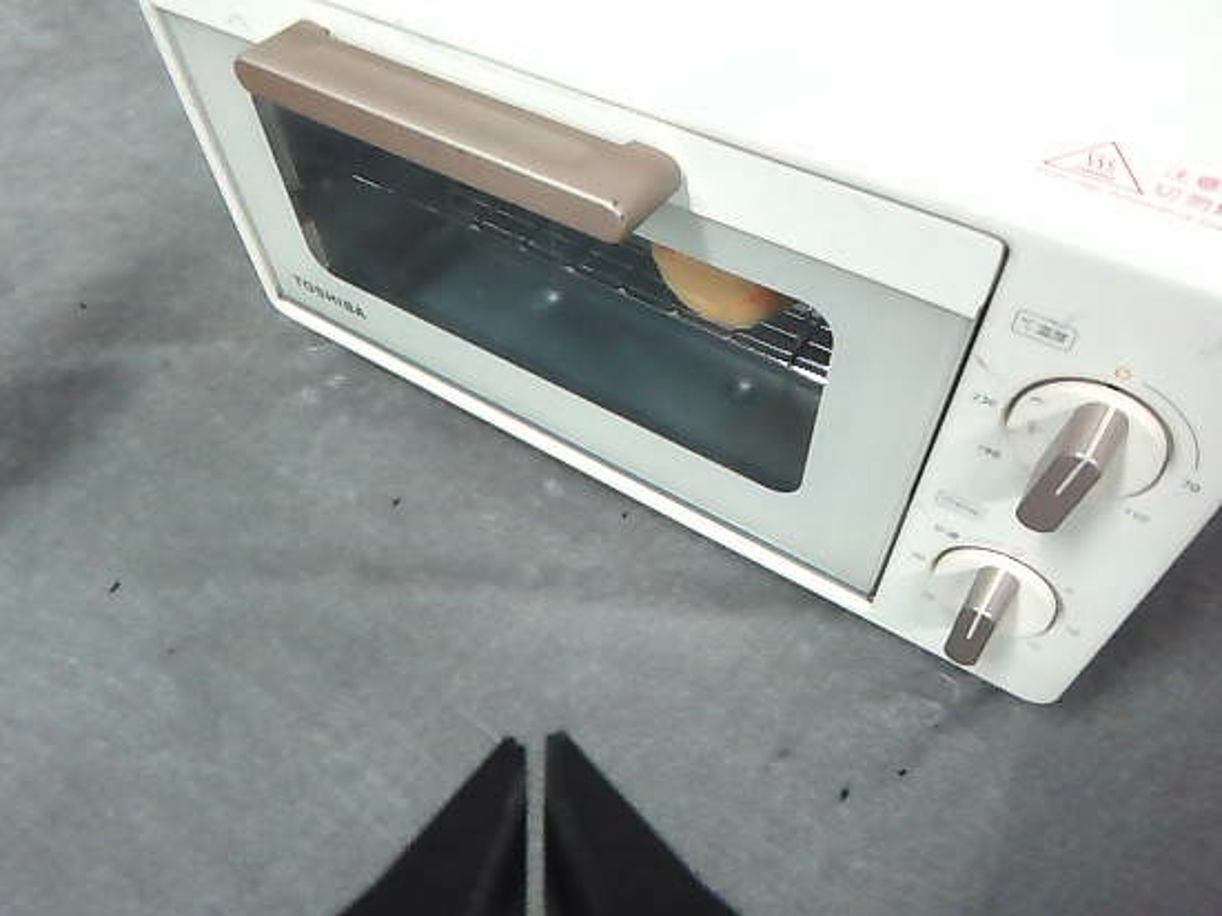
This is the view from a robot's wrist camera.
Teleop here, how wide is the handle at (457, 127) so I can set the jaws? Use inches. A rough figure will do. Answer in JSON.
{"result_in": 1}
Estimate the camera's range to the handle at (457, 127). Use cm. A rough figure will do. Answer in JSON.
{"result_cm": 27}
